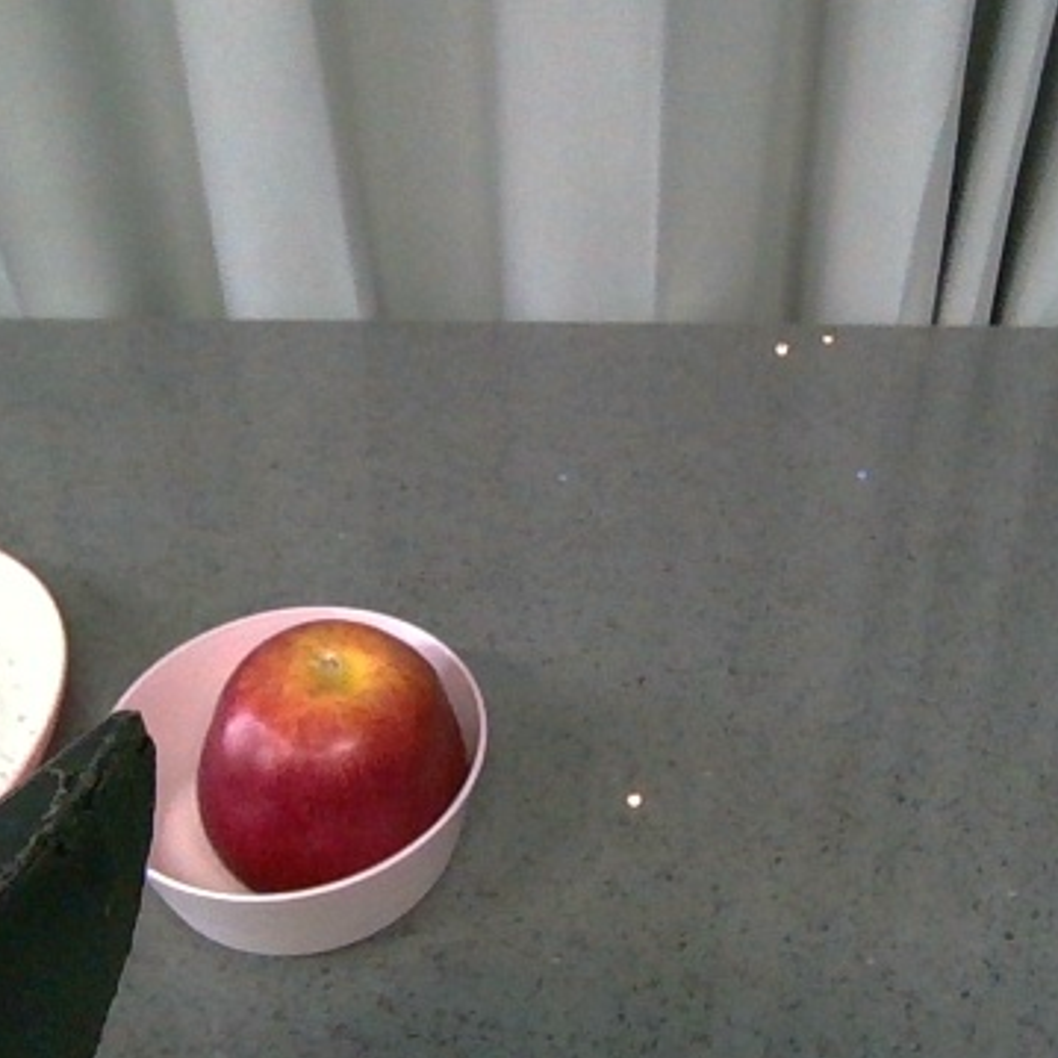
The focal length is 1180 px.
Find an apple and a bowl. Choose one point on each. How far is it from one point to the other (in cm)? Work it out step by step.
Apple: at (337, 755), depth ≈ 33.7 cm
Bowl: at (322, 918), depth ≈ 33.7 cm
Gap in the image plane ≈ 4.7 cm
Depth gap = 33.7 - 33.7 = 0.0 cm
Total distance = √(gap in the image plane² + depth gap²) = √(4.7² + 0.0²) = 4.7 cm
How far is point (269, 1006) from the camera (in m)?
0.343
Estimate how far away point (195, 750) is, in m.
0.404
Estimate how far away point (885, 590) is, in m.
0.506
